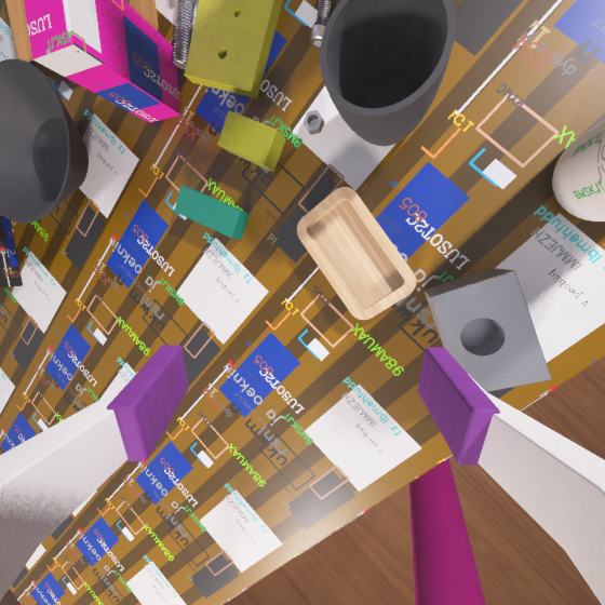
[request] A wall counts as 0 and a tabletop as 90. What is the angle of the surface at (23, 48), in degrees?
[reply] 0
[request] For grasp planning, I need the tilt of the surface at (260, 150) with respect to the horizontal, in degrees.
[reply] 1
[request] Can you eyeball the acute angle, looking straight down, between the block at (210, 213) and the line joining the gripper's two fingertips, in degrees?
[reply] 23
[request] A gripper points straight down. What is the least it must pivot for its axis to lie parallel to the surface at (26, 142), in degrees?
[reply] 42
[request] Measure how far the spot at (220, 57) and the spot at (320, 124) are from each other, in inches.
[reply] 4
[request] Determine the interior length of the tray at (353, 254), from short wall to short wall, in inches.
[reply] 3
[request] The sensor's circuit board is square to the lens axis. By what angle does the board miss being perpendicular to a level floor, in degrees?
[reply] 70
